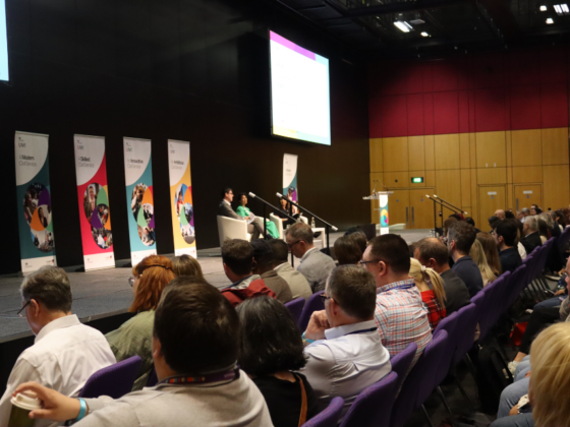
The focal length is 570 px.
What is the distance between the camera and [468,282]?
13.5ft

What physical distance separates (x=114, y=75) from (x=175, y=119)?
1492 millimetres

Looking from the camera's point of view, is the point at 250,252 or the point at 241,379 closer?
the point at 241,379

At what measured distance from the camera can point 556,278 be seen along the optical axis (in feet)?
26.9

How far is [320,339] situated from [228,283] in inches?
138

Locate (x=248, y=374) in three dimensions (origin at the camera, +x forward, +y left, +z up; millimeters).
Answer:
(1636, 105, -467)

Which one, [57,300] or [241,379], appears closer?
[241,379]

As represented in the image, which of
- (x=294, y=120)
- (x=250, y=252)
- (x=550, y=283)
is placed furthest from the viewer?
(x=294, y=120)

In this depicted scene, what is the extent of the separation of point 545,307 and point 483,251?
82 cm

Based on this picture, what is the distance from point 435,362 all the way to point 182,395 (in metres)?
1.59

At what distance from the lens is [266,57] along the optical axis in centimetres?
1224

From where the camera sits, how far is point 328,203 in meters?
14.8

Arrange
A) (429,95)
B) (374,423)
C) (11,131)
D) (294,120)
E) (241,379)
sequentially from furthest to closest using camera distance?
1. (429,95)
2. (294,120)
3. (11,131)
4. (374,423)
5. (241,379)

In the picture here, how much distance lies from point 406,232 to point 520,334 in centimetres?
1111

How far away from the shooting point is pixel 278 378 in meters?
1.60

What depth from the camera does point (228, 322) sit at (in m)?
1.22

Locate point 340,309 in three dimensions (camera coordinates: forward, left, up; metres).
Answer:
(2.12, -0.21, -0.36)

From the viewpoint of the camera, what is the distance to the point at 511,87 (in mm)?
16581

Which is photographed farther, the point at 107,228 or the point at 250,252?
the point at 107,228

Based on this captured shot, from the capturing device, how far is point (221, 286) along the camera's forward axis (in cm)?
559

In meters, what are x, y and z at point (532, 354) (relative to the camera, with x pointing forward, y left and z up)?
(1.24, -0.54, -0.31)

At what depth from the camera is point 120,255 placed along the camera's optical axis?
27.8 feet

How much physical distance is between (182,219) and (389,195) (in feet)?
34.3
